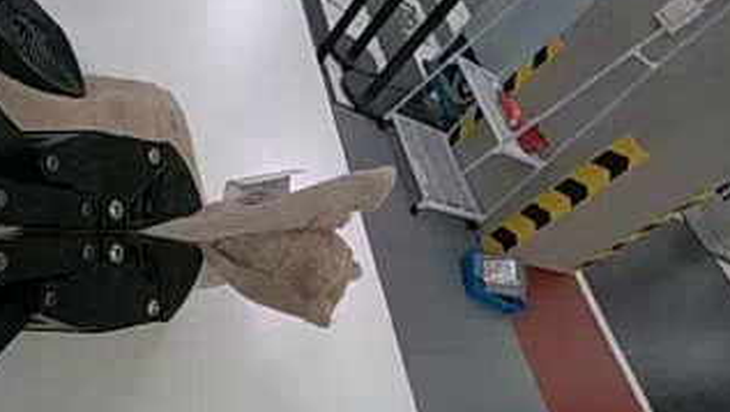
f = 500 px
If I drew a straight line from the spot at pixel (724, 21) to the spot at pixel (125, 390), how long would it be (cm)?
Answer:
213.3 centimeters
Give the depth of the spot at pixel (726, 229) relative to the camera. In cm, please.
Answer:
584.4 centimeters
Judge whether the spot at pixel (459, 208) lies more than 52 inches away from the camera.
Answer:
Yes
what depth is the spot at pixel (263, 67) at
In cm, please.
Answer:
61.7 centimeters
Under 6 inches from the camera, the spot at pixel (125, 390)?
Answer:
No
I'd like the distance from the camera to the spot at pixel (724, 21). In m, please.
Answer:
1.734 meters
